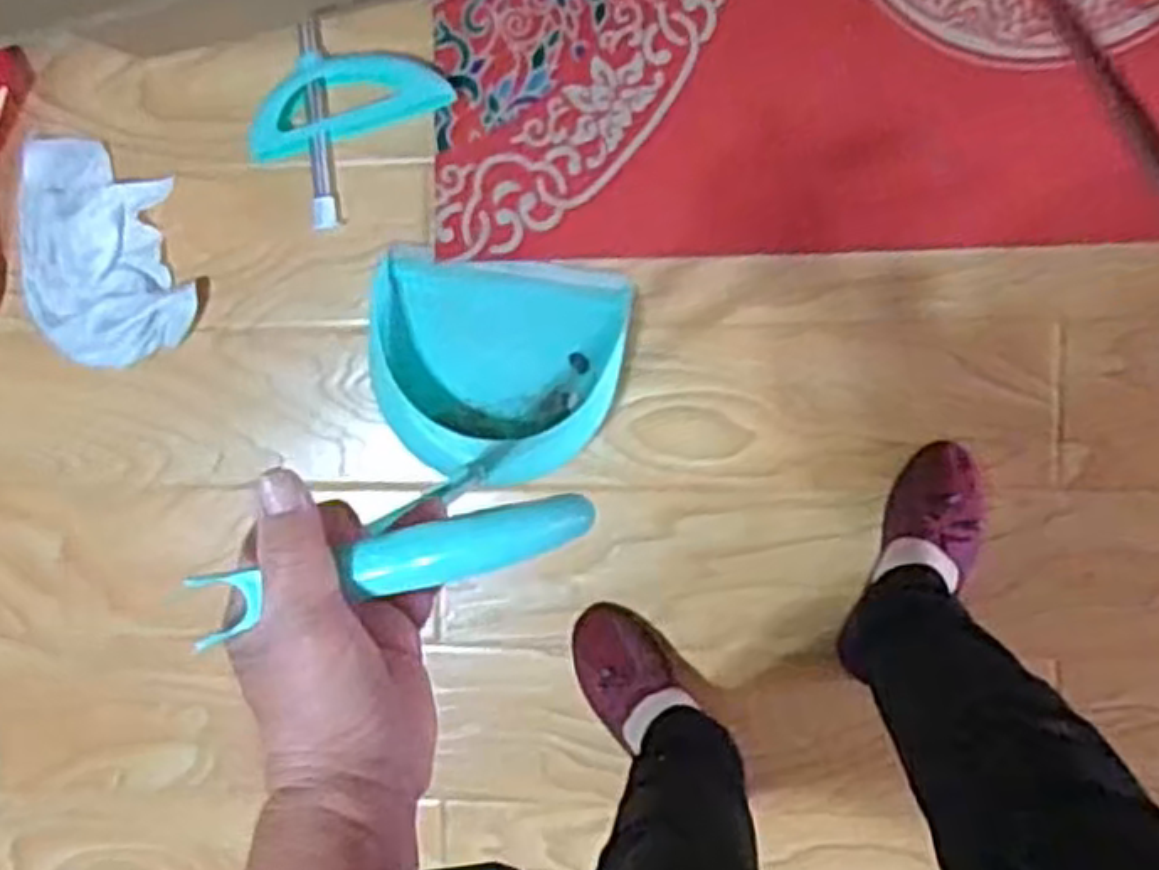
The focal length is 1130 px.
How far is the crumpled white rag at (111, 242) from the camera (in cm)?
116.4
